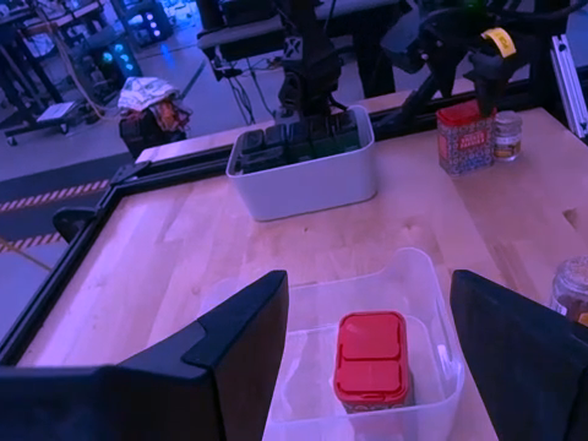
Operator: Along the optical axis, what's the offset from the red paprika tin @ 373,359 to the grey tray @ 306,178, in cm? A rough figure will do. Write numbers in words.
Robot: twenty-five centimetres
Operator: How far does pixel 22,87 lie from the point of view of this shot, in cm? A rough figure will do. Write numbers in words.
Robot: four hundred fourteen centimetres
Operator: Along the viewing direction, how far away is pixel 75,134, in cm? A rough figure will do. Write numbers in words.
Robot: three hundred ninety-seven centimetres
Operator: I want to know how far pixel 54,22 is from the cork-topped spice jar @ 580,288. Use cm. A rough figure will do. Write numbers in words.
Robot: four hundred eighty-seven centimetres
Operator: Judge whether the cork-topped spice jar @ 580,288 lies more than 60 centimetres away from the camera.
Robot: no
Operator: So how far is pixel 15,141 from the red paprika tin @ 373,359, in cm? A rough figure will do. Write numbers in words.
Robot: five hundred centimetres
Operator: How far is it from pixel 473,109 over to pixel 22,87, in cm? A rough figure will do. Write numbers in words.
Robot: four hundred seventy-nine centimetres
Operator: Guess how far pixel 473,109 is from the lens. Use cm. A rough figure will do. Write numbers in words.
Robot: forty-eight centimetres
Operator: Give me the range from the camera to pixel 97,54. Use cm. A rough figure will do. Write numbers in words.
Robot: four hundred fifty-five centimetres
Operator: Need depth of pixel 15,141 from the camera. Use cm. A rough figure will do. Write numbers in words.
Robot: four hundred twenty-six centimetres
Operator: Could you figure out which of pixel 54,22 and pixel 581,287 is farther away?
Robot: pixel 54,22
